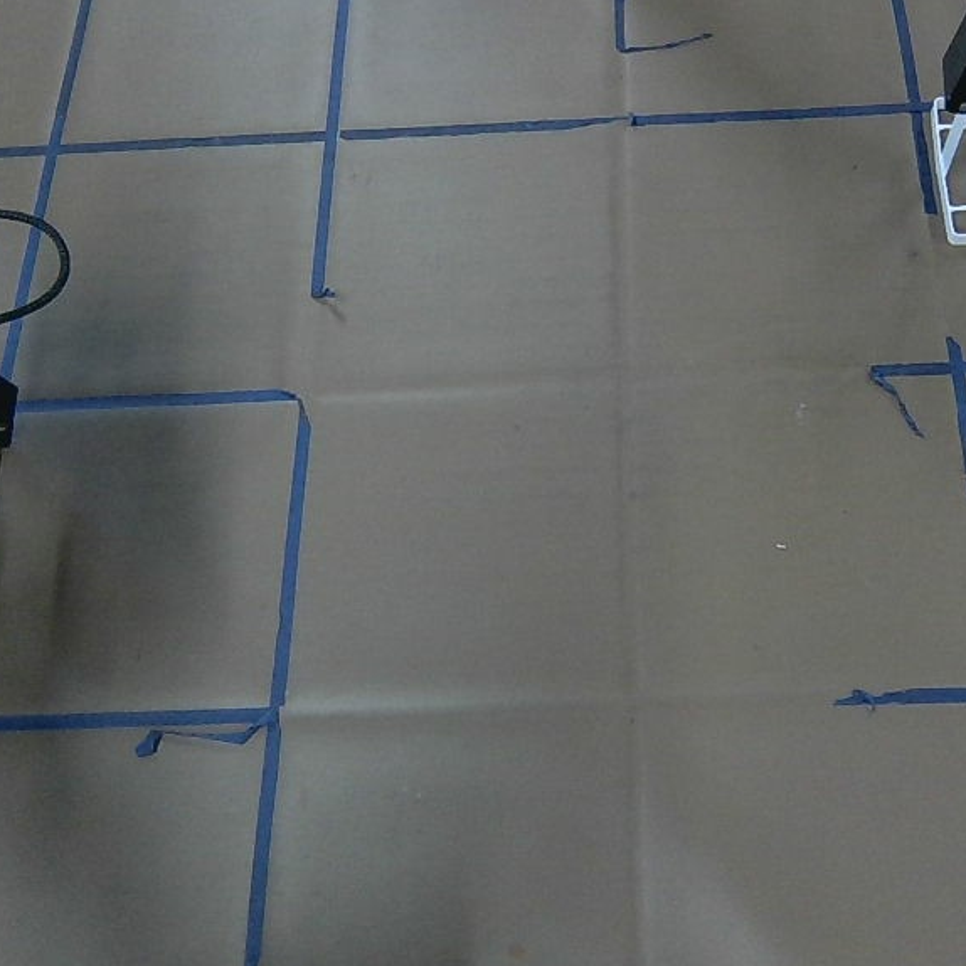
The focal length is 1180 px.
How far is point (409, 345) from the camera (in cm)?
90.5
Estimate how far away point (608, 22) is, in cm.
103.2
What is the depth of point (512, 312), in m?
0.91
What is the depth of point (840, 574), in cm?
81.9
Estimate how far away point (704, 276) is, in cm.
91.7
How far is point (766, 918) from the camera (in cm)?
72.5
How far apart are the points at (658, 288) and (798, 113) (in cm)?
20.5
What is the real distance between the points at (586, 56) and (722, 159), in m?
0.16
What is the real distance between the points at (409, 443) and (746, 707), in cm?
30.9
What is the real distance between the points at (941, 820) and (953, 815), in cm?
0.8
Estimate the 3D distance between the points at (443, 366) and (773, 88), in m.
0.37
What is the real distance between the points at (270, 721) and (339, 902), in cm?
12.7
